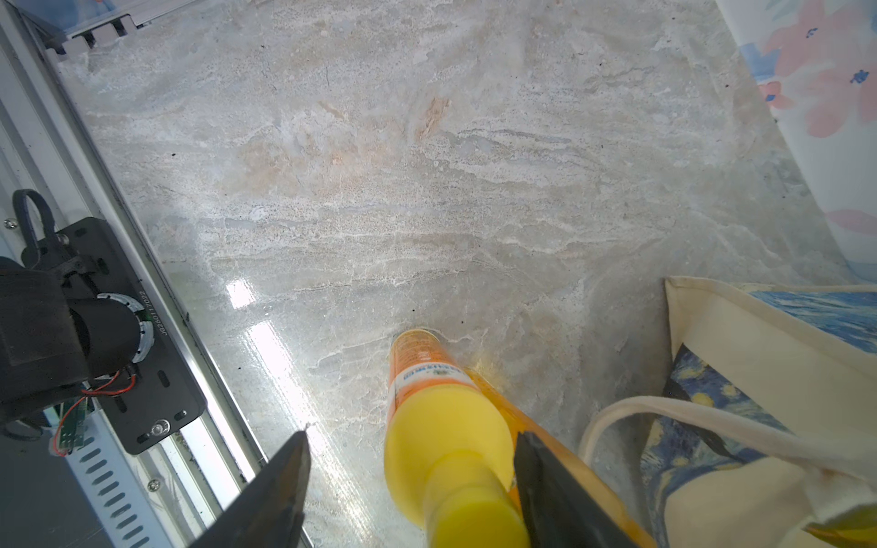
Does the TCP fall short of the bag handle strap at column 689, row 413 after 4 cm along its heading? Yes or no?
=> Yes.
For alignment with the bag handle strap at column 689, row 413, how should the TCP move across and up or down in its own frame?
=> 0.19 m to the right, 0.09 m down.
